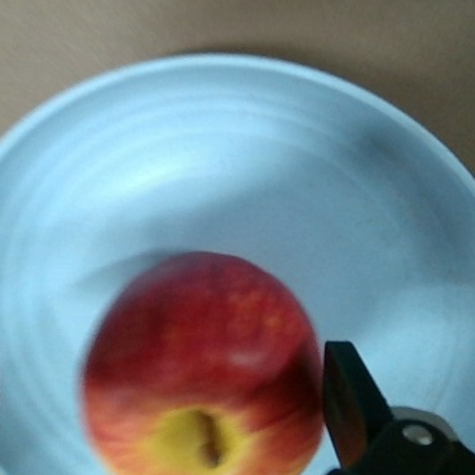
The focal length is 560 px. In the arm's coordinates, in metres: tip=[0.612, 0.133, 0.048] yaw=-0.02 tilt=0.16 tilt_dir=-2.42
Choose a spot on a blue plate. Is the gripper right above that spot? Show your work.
Blue plate: at (266, 160)
Spot straight below the gripper: (161, 373)
Error right in the image ≈ 0.031 m
Error up in the image ≈ 0.056 m
Image right, in the arm's axes = (cos(yaw), sin(yaw)) = (cos(-0.02), sin(-0.02)) = (1.000, -0.020)
Image up, in the arm's axes = (-sin(yaw), cos(yaw)) = (0.020, 1.000)
Move = error right · image right + error up · image up = 0.031 · (1.000, -0.020) + 0.056 · (0.020, 1.000) = (0.032, 0.055) m
New position = tip + move = (0.612, 0.133) + (0.032, 0.055) = (0.644, 0.188) m
Length of the move = √(0.032² + 0.055²) = 0.064 m
Lined up (within 0.02 m)? 0.064 ≥ 0.02, so no
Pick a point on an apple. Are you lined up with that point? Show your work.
Apple: at (202, 385)
Spot straight below the gripper: (161, 373)
Error right in the image ≈ 0.015 m
Error up in the image ≈ 0.008 m (measured in the arm's xy plane; from this camera angle, the point appears below the landing spot)
Image right, in the arm's axes = (cos(yaw), sin(yaw)) = (cos(-0.02), sin(-0.02)) = (1.000, -0.020)
Image up, in the arm's axes = (-sin(yaw), cos(yaw)) = (0.020, 1.000)
Move = error right · image right + error up · image up = 0.015 · (1.000, -0.020) + 0.008 · (0.020, 1.000) = (0.015, 0.008) m
New position = tip + move = (0.612, 0.133) + (0.015, 0.008) = (0.627, 0.141) m
Length of the move = √(0.015² + 0.008²) = 0.017 m
Lined up (within 0.02 m)? 0.017 < 0.02, so yes
